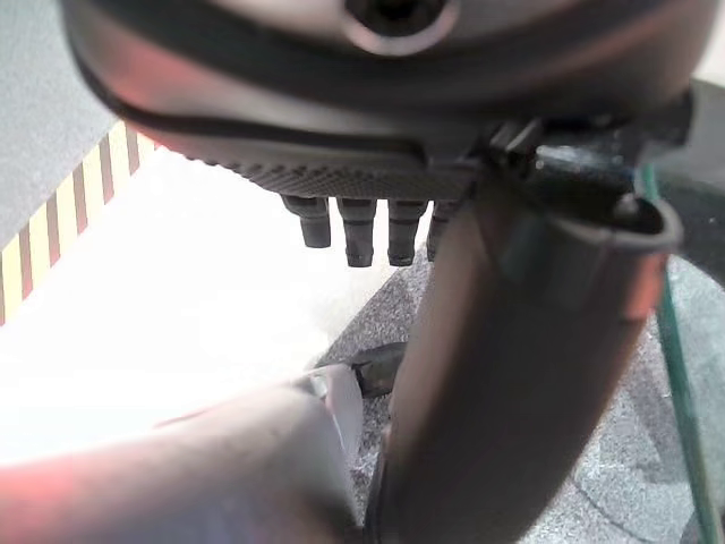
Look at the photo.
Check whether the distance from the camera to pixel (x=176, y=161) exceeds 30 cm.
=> yes
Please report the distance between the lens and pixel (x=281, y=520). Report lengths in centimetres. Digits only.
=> 11.7
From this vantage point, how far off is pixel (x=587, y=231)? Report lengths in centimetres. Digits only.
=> 6.7
